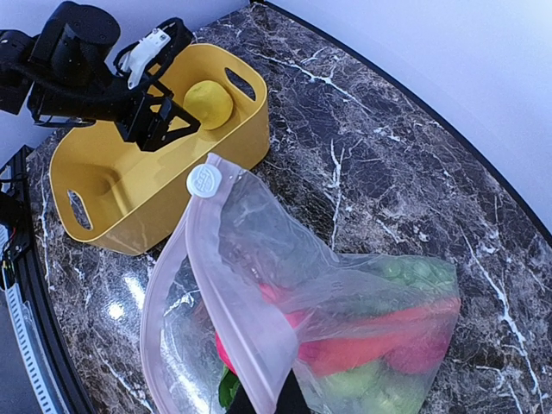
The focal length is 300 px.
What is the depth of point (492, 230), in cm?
33.8
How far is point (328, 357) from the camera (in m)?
0.288
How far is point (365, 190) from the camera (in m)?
0.392
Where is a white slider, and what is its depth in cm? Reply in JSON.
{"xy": [204, 180], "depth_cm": 13.5}
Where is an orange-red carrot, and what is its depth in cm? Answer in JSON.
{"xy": [371, 345], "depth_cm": 29.6}
